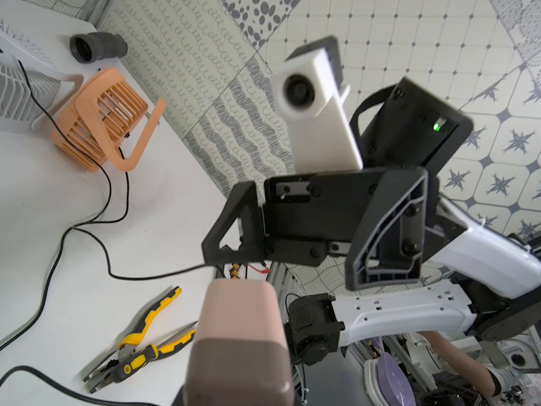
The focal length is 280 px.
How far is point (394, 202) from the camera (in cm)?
16.9
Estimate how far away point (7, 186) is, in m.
0.325
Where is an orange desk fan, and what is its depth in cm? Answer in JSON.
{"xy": [104, 112], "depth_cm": 35.4}
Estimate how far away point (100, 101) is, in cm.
35.2
